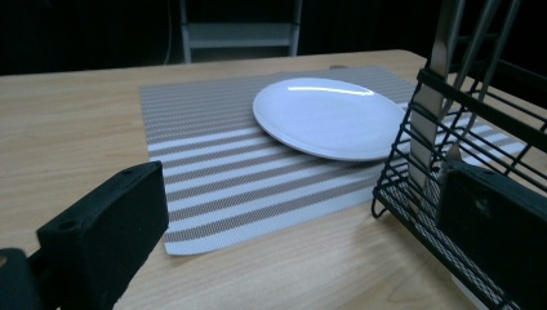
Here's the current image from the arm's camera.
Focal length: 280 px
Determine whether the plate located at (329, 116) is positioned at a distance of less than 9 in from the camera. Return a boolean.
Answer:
False
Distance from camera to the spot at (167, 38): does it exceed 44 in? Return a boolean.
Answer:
True
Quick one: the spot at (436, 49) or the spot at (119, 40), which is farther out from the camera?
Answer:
The spot at (119, 40)
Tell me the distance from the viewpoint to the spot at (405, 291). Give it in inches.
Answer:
About 7.7 in
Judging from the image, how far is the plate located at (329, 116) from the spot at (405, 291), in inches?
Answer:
About 9.1 in
